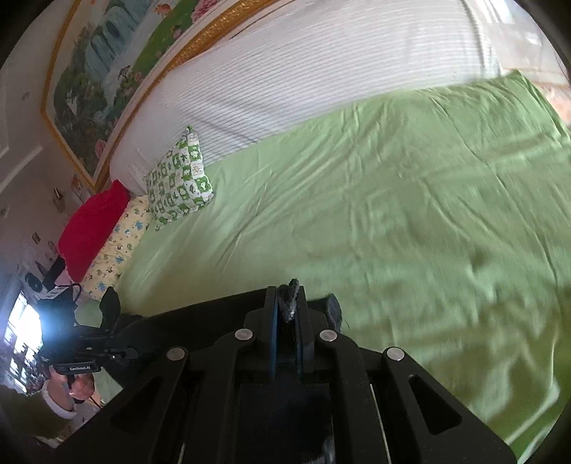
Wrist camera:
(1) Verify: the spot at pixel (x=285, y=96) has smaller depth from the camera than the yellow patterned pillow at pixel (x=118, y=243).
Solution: Yes.
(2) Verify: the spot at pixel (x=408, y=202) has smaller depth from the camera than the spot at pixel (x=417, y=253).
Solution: No.
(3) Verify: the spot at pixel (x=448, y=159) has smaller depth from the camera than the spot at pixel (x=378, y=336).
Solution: No.
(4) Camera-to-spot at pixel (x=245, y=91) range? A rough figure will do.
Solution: The depth of the spot at pixel (x=245, y=91) is 43 centimeters.
